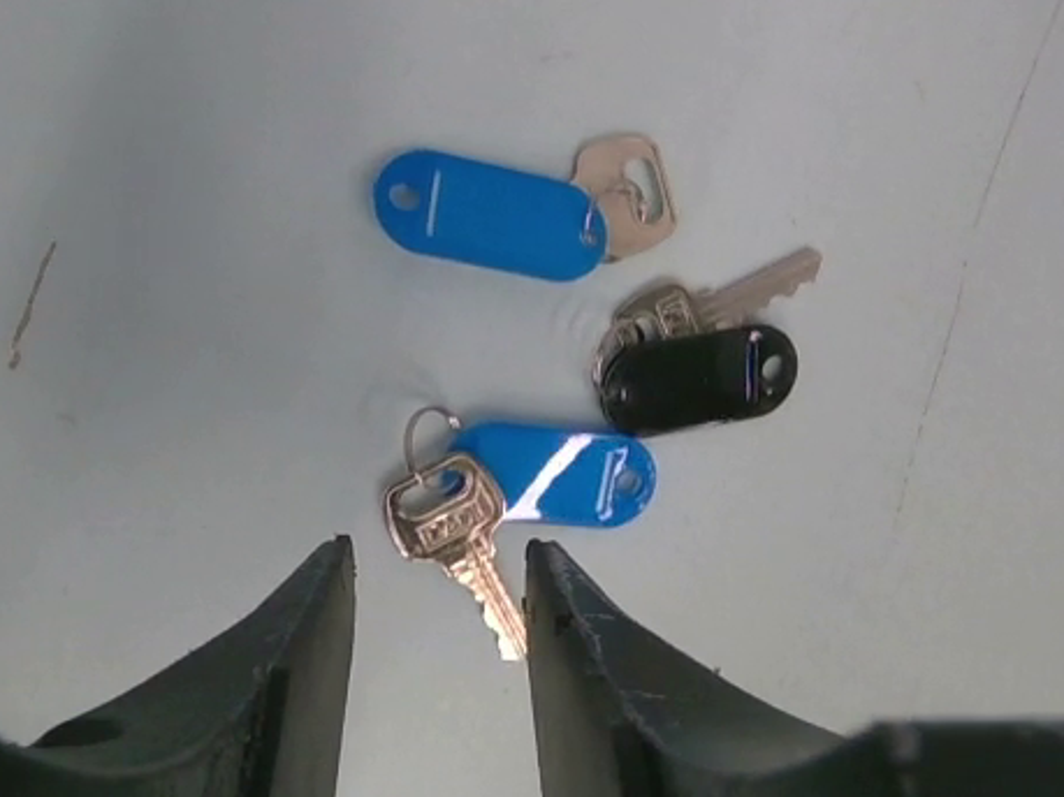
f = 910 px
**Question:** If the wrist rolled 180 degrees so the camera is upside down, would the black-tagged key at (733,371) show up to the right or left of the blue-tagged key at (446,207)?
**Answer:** Left.

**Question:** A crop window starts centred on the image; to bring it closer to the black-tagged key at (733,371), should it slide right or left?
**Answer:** Right.

